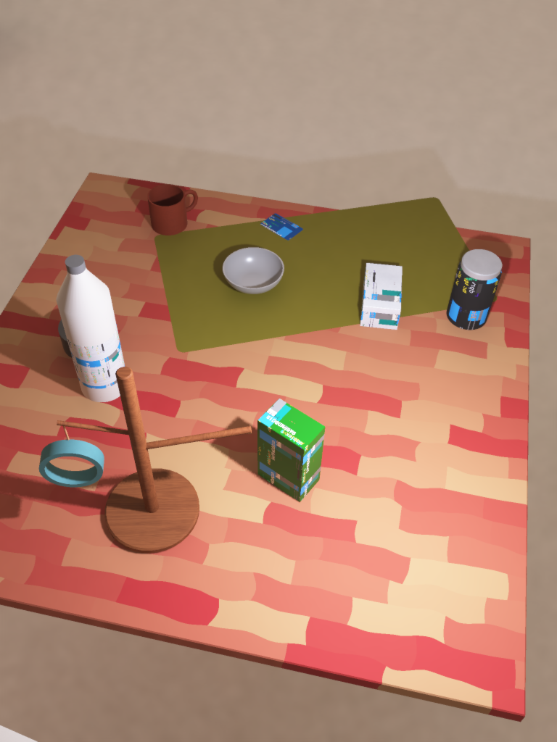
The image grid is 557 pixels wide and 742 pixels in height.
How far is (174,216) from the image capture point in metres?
1.722

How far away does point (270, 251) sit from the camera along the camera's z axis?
1.668 meters

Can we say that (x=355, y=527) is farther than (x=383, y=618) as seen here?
Yes

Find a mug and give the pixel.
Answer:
[169,215]

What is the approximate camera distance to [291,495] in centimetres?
132.3

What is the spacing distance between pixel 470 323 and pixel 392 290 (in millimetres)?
169

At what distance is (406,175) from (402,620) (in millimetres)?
2562

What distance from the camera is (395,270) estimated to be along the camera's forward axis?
63.44 inches

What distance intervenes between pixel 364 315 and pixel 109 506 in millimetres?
625

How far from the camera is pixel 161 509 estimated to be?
50.80 inches

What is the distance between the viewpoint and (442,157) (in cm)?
349.5

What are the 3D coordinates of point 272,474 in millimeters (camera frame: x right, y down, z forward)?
(-10, 175, 1319)

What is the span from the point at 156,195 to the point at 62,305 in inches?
22.30

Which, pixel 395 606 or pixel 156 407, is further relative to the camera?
pixel 156 407

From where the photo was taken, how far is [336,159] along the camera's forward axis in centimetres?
347.0

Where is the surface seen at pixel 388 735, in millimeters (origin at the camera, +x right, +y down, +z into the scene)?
(271, 899, 1921)

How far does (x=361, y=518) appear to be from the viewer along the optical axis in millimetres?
1303

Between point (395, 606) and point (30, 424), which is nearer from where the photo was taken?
point (395, 606)
